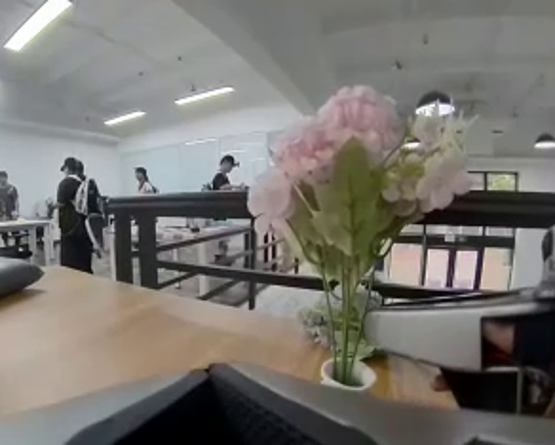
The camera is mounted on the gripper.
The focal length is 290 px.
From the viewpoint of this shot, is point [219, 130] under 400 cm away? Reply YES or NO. NO
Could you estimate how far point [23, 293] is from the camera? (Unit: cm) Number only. 52.6
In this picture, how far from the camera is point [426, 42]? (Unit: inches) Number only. 152.7
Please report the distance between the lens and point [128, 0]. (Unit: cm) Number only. 249.4
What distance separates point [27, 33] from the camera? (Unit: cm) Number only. 169.3
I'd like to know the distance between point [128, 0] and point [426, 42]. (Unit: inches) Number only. 161.5
